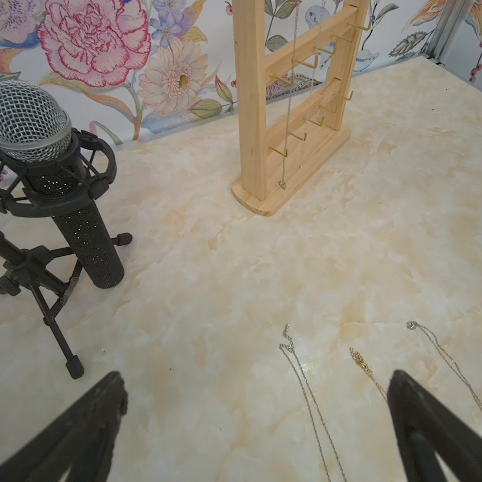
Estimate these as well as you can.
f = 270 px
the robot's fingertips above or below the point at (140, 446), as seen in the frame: above
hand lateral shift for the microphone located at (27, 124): 162 millimeters left
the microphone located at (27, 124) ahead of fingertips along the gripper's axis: 139 millimeters
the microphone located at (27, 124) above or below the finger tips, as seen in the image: above
